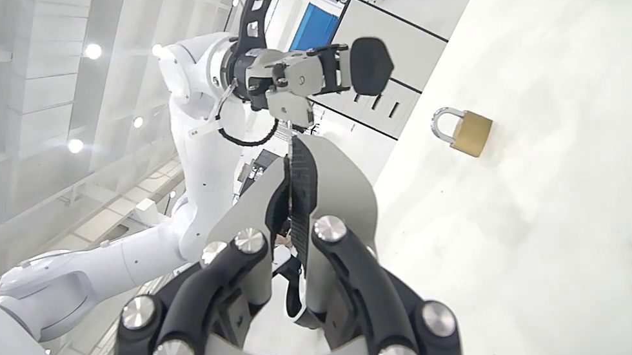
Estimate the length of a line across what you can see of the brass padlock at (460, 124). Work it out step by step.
Real size ≈ 4.3 cm
Opposite edges: (452, 147), (466, 111)
Size in pixels = √((466 - 452)² + (147 - 111)²) = 39 px
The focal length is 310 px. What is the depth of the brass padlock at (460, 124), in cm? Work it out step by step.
Depth = focal length × real size / size in pixels = 310 × 4.3 / 39 = 34.2 cm
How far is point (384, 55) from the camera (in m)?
0.30
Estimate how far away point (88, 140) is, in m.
4.22
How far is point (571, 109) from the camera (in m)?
0.24
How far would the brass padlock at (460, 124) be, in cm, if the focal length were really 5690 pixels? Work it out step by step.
Depth = focal length × real size / size in pixels = 5690 × 4.3 / 39 = 627.4 cm
